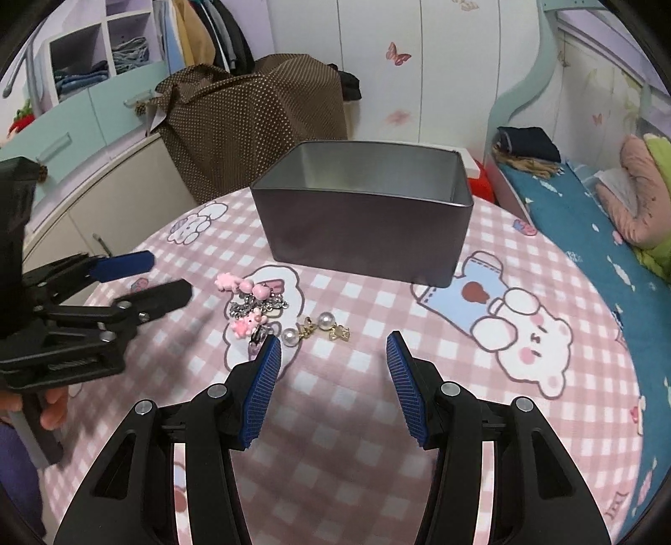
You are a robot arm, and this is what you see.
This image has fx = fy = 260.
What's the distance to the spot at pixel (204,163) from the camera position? Its depth is about 77.7 cm.
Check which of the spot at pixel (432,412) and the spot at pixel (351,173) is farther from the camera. The spot at pixel (351,173) is more distant.
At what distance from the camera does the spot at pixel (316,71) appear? The depth is 69.6 cm.
